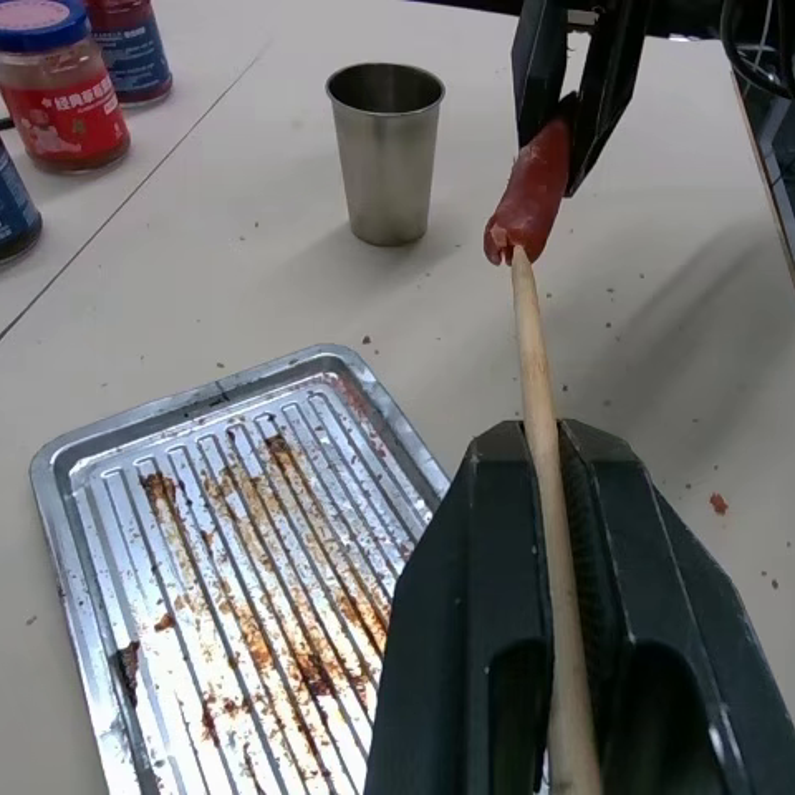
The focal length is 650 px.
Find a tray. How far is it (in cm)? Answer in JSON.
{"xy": [234, 522], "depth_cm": 24.4}
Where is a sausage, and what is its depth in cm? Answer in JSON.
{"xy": [520, 222], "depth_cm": 14.6}
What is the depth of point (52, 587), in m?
0.220
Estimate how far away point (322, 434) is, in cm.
27.7
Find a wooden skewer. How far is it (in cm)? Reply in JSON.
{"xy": [572, 746], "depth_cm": 6.4}
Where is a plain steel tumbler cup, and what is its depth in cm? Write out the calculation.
Pixel: (406, 120)
Edges: (381, 64), (412, 240)
Span in the image = √((412 − 381)² + (240 − 64)²) = 179 px
Actual span ≈ 9.8 cm
Distance from the camera = focal length × actual span / span in the image = 650 × 9.8 / 179 = 35.6 cm
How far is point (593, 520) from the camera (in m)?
0.071
